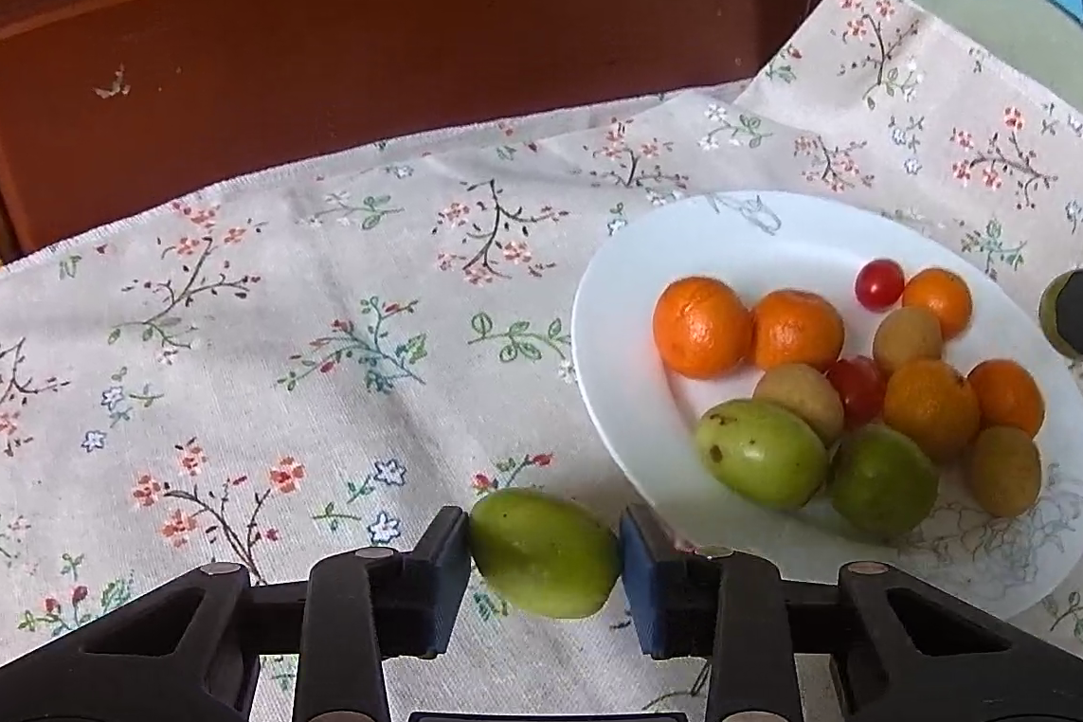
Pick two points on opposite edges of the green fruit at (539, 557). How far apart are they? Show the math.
Physical size ≈ 2.5 cm
Endpoints: (522, 610), (560, 497)
Apparent size = sqrt((560 - 522)^2 + (610 - 497)^2) = 119 px
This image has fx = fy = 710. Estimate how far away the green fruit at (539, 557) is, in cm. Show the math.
Depth = focal length * physical size / apparent size = 710 * 2.5 / 119 = 14.9 cm
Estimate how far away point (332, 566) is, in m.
0.10
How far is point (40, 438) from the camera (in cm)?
19.0
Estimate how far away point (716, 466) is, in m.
0.18
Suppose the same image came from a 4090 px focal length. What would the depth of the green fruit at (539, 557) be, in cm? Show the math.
Depth = focal length * physical size / apparent size = 4090 * 2.5 / 119 = 85.9 cm
